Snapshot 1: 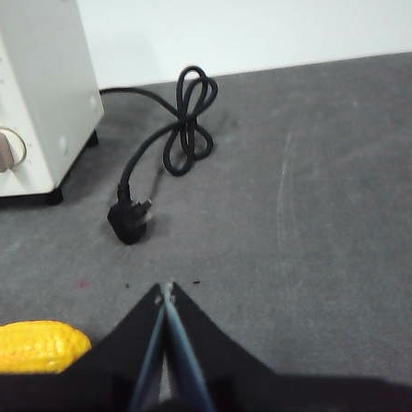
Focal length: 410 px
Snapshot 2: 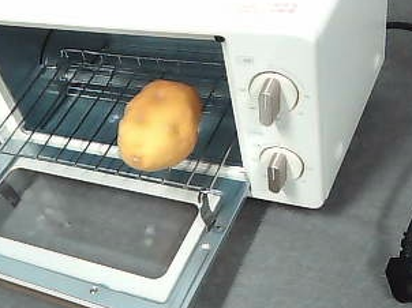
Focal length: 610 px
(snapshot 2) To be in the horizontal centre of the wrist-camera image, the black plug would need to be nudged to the left.
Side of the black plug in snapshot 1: left.
